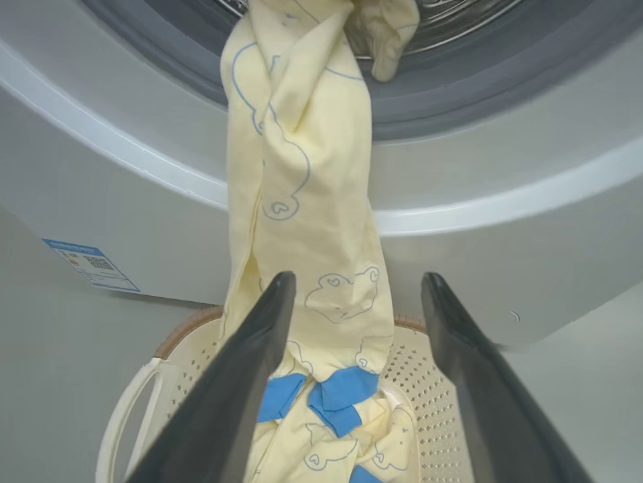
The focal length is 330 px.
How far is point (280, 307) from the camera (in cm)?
9.2
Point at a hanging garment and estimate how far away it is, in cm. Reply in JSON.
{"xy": [304, 221], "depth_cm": 21.1}
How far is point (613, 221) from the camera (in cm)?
23.4
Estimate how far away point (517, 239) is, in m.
0.26
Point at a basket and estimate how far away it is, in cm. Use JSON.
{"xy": [424, 389], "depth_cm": 36.8}
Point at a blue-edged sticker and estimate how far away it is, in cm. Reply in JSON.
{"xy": [90, 265], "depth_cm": 36.4}
